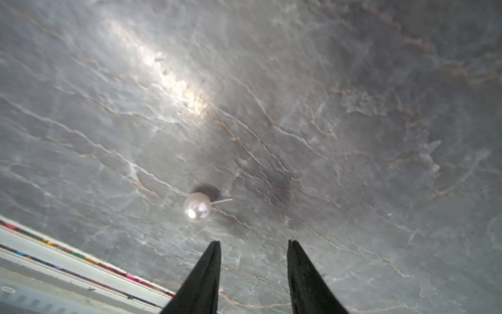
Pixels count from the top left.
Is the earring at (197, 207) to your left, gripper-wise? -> yes
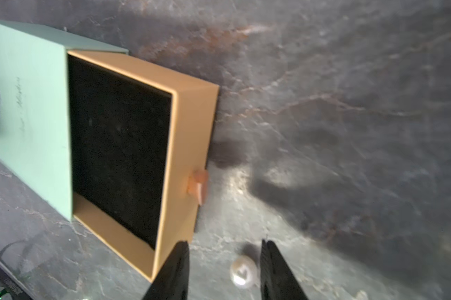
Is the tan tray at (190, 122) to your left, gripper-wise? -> yes
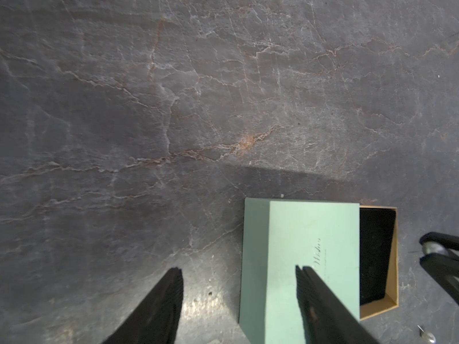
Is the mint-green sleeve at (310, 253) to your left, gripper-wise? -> no
